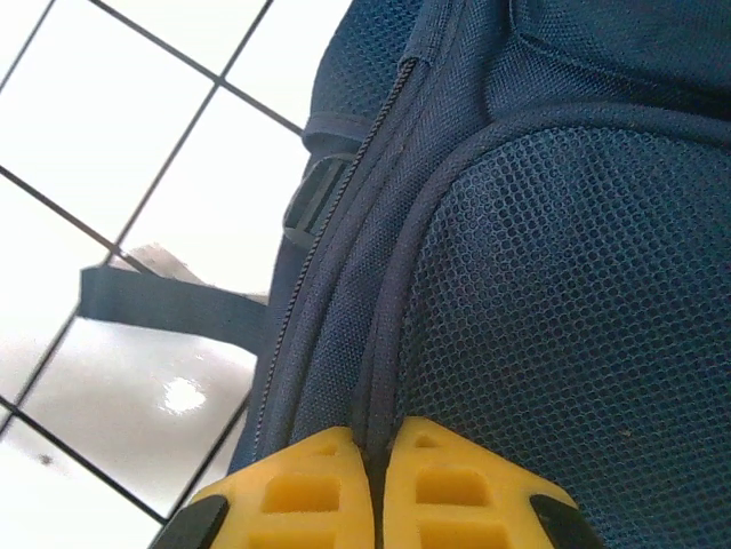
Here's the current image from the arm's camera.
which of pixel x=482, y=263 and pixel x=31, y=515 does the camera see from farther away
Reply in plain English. Pixel x=31, y=515, it's more distant.
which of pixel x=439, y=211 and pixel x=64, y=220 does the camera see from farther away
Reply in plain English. Pixel x=64, y=220, it's more distant.
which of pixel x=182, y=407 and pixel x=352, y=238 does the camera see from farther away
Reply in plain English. Pixel x=182, y=407, it's more distant.
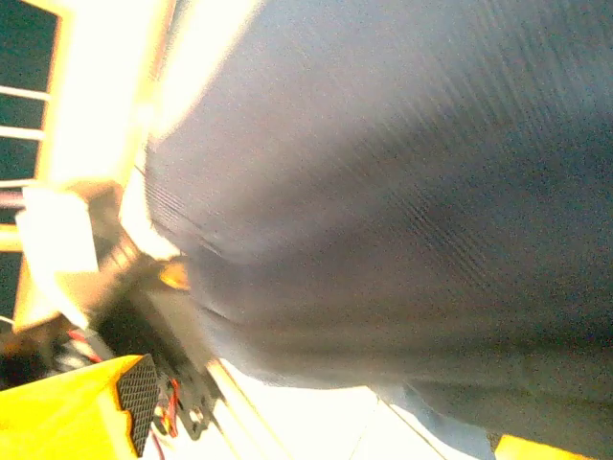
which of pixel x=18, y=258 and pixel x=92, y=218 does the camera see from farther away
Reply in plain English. Pixel x=18, y=258, it's more distant.
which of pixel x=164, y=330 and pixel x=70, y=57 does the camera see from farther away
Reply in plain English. Pixel x=70, y=57, it's more distant.
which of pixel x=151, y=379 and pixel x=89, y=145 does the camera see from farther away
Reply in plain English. Pixel x=89, y=145, it's more distant.
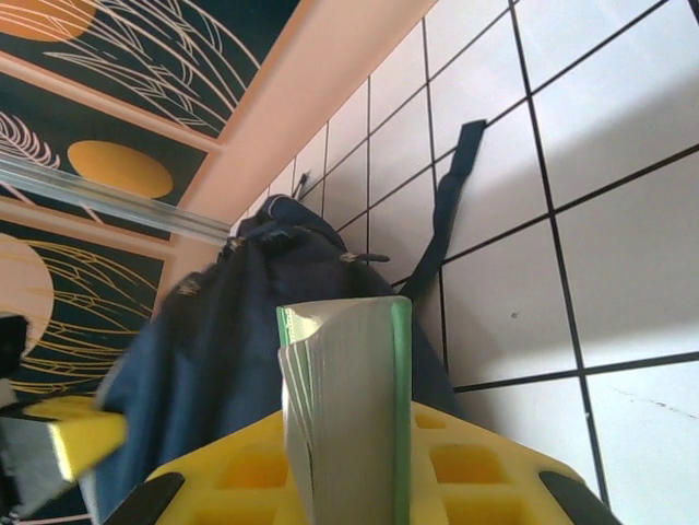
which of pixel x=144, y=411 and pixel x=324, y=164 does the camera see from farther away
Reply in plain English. Pixel x=324, y=164, it's more distant.
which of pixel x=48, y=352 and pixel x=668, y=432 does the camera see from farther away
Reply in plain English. Pixel x=48, y=352, it's more distant.
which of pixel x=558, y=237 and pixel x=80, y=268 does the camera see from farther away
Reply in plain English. Pixel x=80, y=268, it's more distant.
